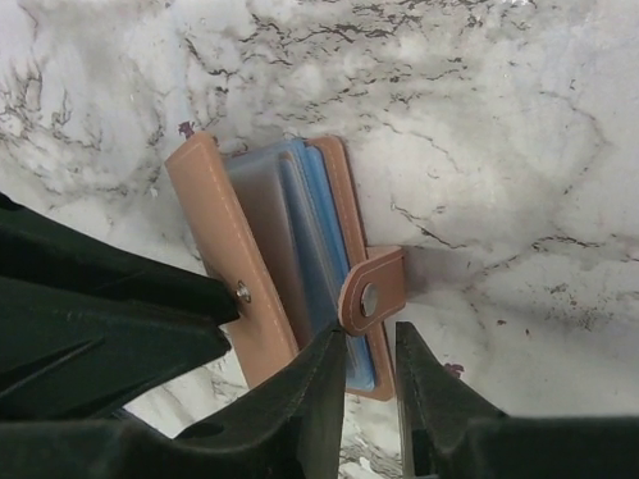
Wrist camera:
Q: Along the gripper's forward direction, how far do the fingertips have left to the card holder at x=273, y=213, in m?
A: The remaining forward travel before the fingers are even with the card holder at x=273, y=213 is 0.049m.
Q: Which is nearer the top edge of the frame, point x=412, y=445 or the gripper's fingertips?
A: The gripper's fingertips are closer to the top edge than point x=412, y=445.
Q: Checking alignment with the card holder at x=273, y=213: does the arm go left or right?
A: To bring the tool in line with the card holder at x=273, y=213, nudge it left.
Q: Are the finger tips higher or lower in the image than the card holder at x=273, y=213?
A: The finger tips are lower in the image.
